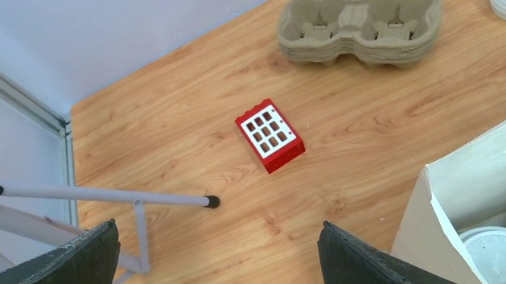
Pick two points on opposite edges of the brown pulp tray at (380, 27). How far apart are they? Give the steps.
True size: about 20.9 cm
Edge pixels: (277, 29), (438, 29)
Size in the image = 438 - 277 = 161 px
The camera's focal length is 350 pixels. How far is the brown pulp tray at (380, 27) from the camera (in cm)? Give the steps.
Depth = focal length * true size / size in the image = 350 * 20.9 / 161 = 45.4 cm
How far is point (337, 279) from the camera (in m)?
0.125
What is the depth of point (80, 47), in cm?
64.5
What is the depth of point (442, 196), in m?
0.236
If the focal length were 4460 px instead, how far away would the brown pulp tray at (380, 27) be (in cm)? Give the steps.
Depth = focal length * true size / size in the image = 4460 * 20.9 / 161 = 579.0 cm
